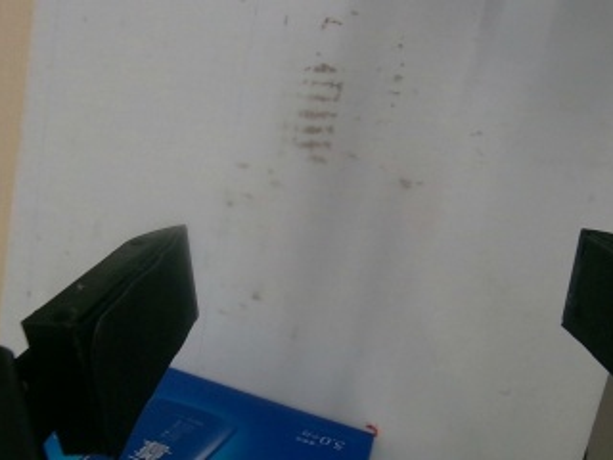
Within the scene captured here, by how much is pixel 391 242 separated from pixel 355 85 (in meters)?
0.117

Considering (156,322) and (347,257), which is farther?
(347,257)

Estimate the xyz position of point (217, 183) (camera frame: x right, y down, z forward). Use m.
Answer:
(-0.069, -0.037, 0.334)

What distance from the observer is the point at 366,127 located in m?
0.299

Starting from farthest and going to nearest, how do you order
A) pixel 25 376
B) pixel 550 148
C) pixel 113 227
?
1. pixel 113 227
2. pixel 550 148
3. pixel 25 376

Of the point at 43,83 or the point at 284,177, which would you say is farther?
the point at 43,83

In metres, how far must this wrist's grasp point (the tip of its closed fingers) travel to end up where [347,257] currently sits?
0.198

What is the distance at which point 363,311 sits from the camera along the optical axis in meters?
0.309

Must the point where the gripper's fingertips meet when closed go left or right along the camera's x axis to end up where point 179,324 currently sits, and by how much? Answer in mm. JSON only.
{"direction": "left", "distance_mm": 45}

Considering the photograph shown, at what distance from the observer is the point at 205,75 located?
331 millimetres

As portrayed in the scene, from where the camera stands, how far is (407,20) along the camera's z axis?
11.29 inches

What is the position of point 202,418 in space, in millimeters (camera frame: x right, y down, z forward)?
(-74, 135, 302)

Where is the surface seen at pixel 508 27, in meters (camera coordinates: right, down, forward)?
(0.136, -0.136, 0.269)

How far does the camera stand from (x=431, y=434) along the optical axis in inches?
11.84

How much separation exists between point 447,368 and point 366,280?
0.086m

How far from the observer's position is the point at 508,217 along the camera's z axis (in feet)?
0.907

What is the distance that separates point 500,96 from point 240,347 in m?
0.270

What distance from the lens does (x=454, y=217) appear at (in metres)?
0.286

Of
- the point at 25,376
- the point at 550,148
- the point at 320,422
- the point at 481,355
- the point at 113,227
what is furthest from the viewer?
the point at 113,227

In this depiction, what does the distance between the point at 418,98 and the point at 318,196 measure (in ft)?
0.327

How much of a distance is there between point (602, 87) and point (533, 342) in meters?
0.176

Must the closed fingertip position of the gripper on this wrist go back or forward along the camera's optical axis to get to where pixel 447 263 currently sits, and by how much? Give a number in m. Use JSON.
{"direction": "forward", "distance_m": 0.177}

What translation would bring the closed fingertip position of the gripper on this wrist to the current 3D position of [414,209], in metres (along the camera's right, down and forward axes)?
(0.060, -0.022, 0.181)

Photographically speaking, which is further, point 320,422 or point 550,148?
point 320,422

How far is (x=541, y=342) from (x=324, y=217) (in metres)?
0.176

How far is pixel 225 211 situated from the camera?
0.334m

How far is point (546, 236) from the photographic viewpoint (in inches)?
10.64
